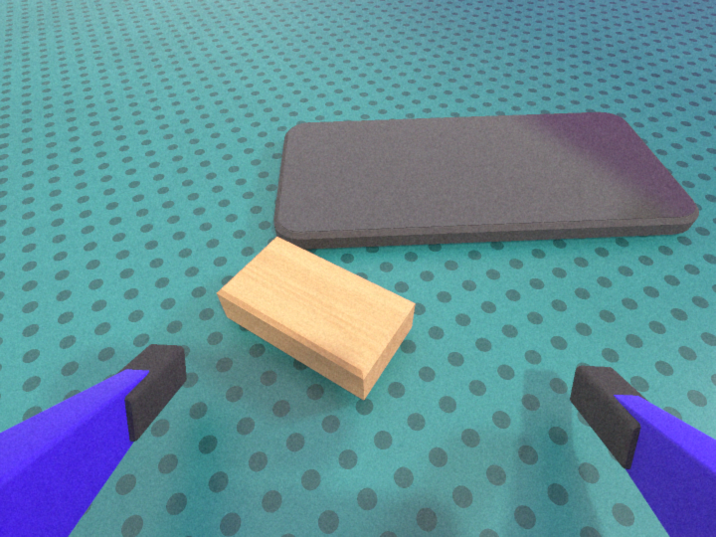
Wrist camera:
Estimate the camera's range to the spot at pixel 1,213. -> Close to 16.6 cm.
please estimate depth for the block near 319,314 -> It's about 11.5 cm away.
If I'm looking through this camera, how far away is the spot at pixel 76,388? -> 11.8 cm, roughly.
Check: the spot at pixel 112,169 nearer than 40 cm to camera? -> Yep
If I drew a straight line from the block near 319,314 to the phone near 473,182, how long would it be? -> Straight line: 8.4 cm.
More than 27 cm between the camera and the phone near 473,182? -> Nope
